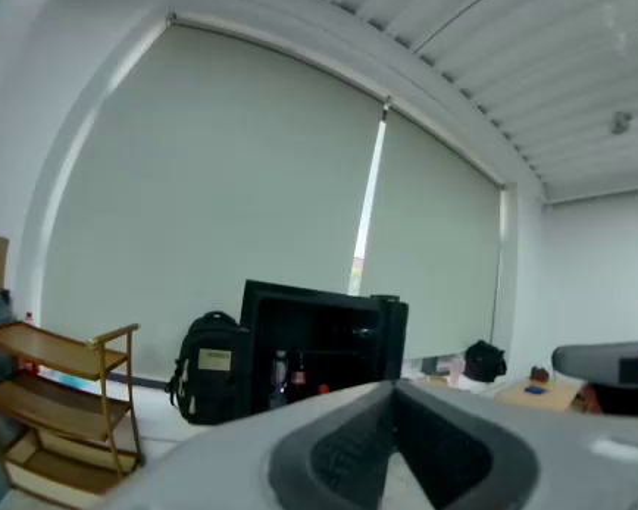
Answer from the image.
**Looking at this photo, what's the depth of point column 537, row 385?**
112.1 centimeters.

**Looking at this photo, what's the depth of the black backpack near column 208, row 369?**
96.7 centimeters.

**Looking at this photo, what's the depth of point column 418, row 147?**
175.1 centimeters.

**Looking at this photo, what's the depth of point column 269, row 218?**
130.1 centimeters.

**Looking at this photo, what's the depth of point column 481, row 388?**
147.7 centimeters.

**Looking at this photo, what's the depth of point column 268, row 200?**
130.7 centimeters.

